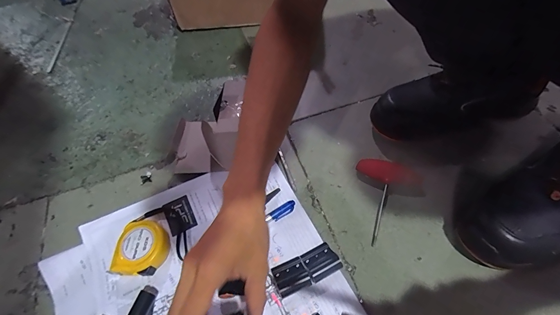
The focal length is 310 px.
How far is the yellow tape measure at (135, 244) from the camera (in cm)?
41.5
